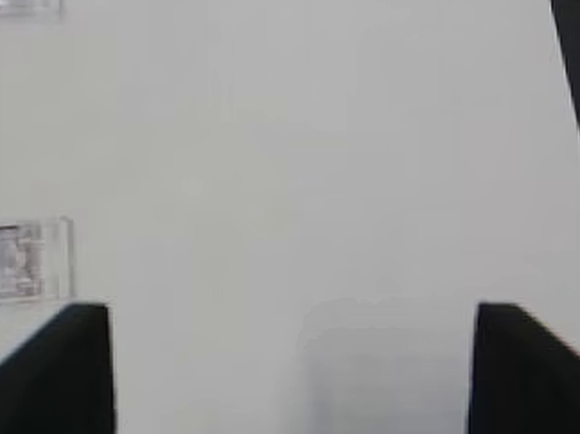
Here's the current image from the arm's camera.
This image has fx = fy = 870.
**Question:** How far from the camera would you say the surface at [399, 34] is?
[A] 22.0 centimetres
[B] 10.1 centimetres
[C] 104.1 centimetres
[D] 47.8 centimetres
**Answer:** D

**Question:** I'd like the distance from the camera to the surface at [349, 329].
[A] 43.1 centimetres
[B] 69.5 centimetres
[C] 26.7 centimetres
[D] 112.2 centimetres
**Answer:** A

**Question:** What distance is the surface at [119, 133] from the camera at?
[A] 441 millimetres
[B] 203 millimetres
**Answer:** A

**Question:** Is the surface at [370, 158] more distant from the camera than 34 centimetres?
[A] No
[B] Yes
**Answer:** B

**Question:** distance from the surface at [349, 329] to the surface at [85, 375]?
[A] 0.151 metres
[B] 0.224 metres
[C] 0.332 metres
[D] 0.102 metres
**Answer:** C

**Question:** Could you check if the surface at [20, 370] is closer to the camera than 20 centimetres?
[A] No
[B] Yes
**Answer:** B

